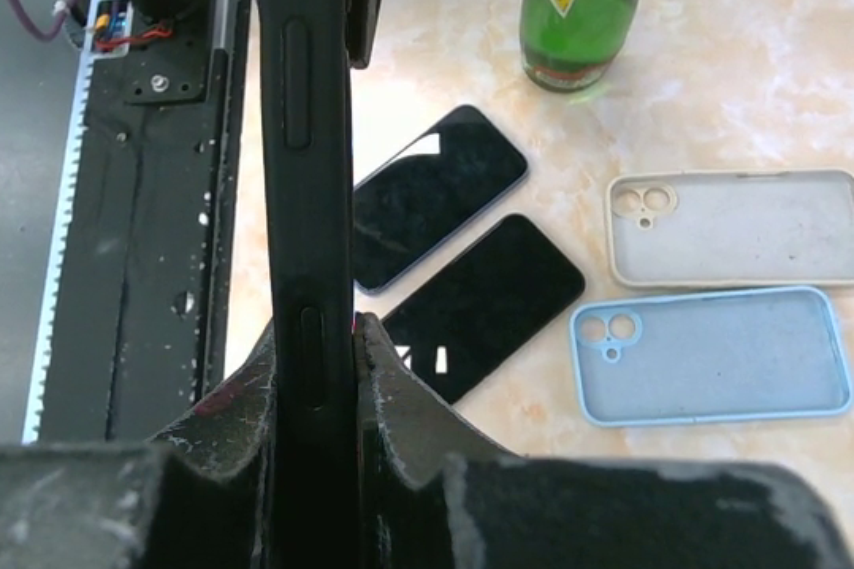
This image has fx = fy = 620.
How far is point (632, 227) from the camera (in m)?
0.406
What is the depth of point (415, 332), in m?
0.409
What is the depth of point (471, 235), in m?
0.425
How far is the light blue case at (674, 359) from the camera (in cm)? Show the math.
Real size ≈ 15.1 cm
Edges: (576, 366), (843, 348)
Apparent size = sqrt((843 - 576)^2 + (366 - 348)^2) = 268 px
Depth = focal length * real size / apparent size = 620 * 15.1 / 268 = 34.9 cm
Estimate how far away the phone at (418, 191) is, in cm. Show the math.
Real size ≈ 6.9 cm
Edges: (393, 159), (451, 234)
Apparent size = sqrt((451 - 393)^2 + (234 - 159)^2) = 95 px
Depth = focal length * real size / apparent size = 620 * 6.9 / 95 = 45.0 cm
